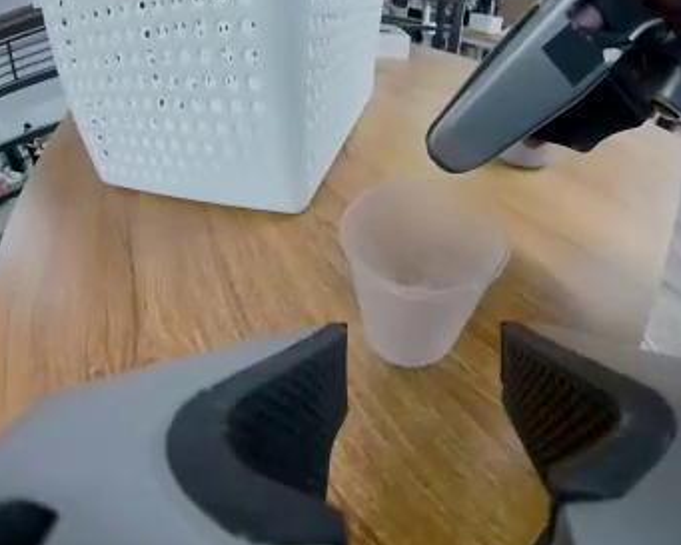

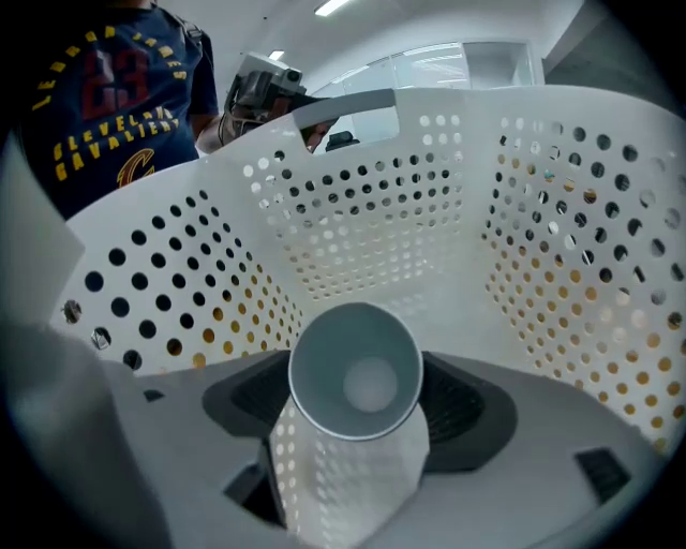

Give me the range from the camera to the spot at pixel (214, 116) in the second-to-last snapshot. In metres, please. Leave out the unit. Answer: 0.176
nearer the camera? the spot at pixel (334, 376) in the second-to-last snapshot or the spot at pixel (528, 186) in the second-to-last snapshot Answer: spot at pixel (334, 376) in the second-to-last snapshot
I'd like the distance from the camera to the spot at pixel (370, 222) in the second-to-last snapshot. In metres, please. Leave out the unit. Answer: 0.137
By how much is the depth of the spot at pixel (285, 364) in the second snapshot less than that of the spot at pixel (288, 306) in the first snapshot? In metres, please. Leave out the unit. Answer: 0.104
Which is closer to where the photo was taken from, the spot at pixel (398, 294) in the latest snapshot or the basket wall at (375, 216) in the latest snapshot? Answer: basket wall at (375, 216) in the latest snapshot
